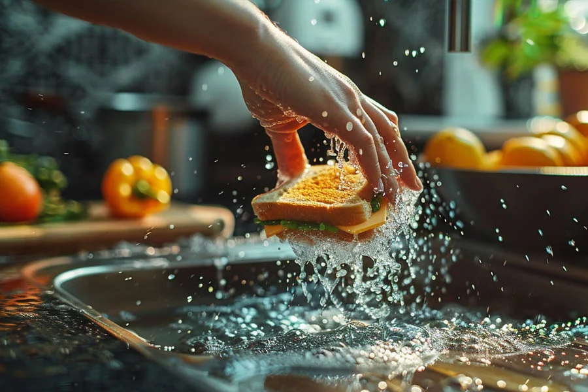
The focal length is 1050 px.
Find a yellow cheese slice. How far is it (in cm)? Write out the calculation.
Location: (347, 228)
Edge pixels: (265, 232), (385, 218)
Apparent size = √((385 - 265)² + (232 - 218)²) = 121 px
Physical size ≈ 9.2 cm
Distance = focal length · physical size / apparent size = 1050 · 9.2 / 121 = 79.8 cm
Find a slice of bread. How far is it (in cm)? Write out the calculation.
Location: (318, 197)
Edge pixels: (251, 204), (372, 192)
Apparent size = √((372 - 251)² + (204 - 192)²) = 122 px
Physical size ≈ 9.4 cm
Distance = focal length · physical size / apparent size = 1050 · 9.4 / 122 = 80.9 cm
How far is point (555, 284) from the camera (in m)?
0.896
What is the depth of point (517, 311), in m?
0.892
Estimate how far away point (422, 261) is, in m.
0.992
